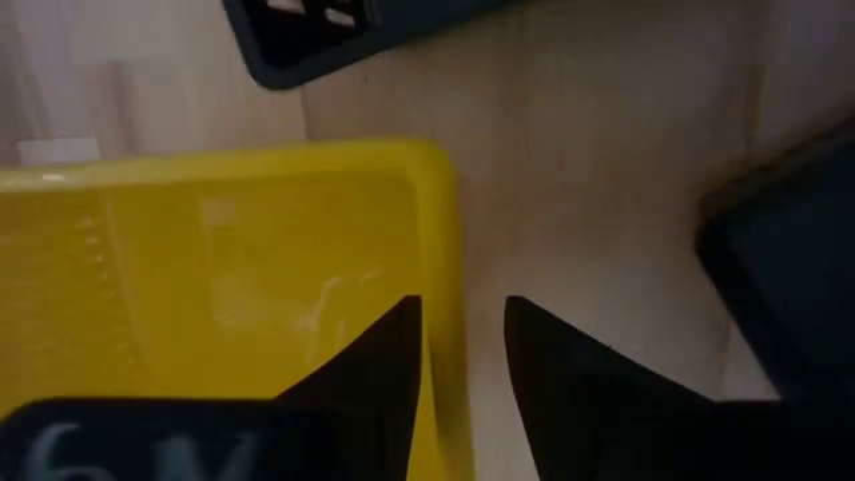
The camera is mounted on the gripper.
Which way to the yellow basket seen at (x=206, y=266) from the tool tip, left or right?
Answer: left
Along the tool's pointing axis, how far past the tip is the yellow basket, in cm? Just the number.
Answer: 5.5
